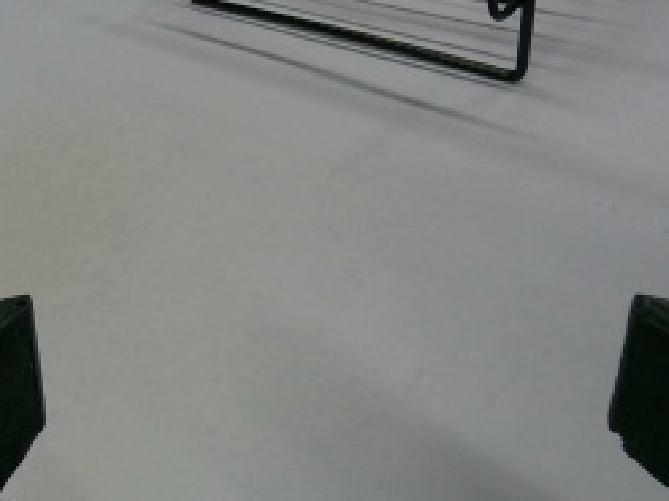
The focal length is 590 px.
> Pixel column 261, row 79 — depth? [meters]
roughly 0.267 m
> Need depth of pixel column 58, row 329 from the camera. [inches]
roughly 7.4 in
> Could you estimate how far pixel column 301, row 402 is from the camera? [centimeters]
roughly 15.8 cm
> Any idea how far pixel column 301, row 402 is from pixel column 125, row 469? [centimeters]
roughly 5.1 cm
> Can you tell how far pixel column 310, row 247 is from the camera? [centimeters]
roughly 19.5 cm
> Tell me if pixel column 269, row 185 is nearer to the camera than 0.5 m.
yes
